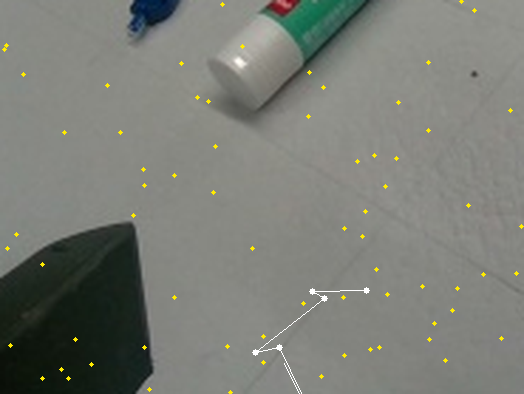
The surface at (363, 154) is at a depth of 9 in.
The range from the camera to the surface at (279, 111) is 10 in.
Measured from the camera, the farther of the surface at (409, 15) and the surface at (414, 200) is the surface at (409, 15).
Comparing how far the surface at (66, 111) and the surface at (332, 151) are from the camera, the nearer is the surface at (332, 151).
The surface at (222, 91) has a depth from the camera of 10 in.
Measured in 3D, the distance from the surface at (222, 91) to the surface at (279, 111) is 1 in.
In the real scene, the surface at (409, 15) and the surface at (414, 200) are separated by 3 in, point to point.
